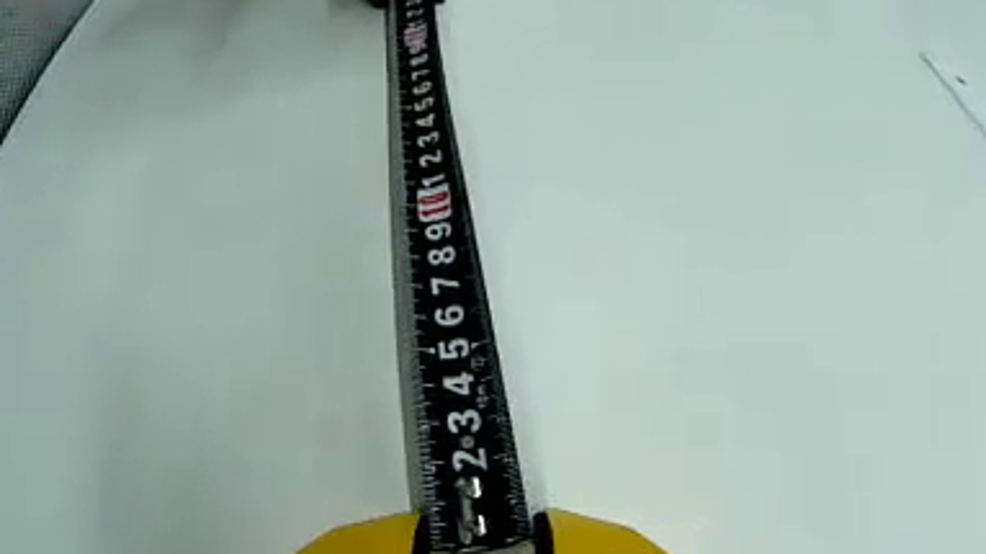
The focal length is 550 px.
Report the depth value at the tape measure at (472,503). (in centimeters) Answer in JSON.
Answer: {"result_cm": 11.4}
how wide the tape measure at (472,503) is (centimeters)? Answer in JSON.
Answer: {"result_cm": 2.4}
